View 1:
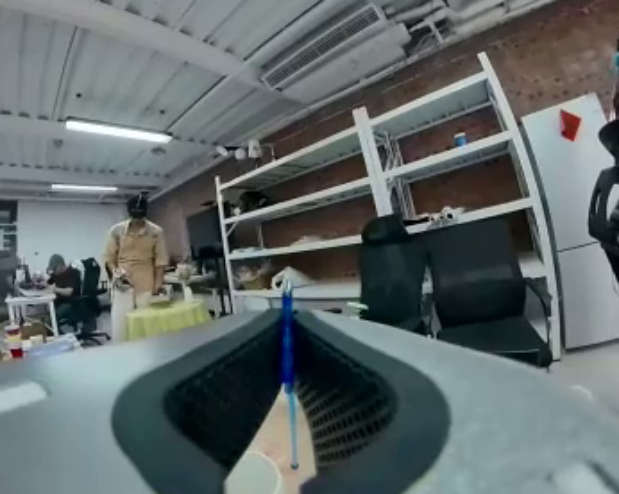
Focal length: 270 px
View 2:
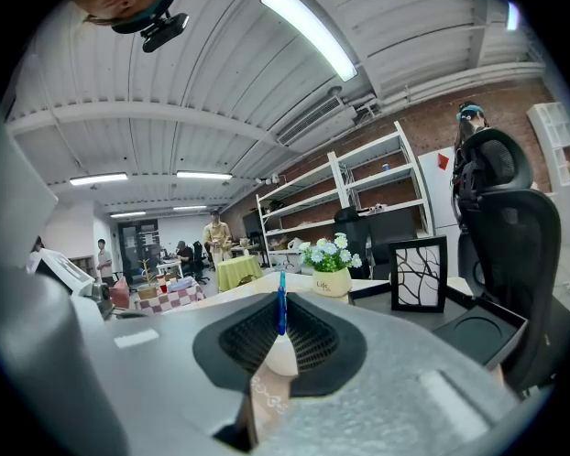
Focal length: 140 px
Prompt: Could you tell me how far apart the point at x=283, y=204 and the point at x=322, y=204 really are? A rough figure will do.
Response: Roughly 0.8 m

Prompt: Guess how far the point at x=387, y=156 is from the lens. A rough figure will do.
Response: Roughly 1.7 m

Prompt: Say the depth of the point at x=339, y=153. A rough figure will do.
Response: Roughly 2.3 m

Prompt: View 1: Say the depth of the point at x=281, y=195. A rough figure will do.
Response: Roughly 3.2 m

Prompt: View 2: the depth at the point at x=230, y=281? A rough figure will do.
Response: Roughly 1.7 m

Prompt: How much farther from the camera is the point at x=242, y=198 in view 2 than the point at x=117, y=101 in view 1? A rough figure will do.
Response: 2.2 m

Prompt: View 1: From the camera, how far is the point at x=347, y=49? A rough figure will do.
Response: Roughly 1.9 m

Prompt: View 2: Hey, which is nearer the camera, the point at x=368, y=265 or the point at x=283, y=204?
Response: The point at x=368, y=265

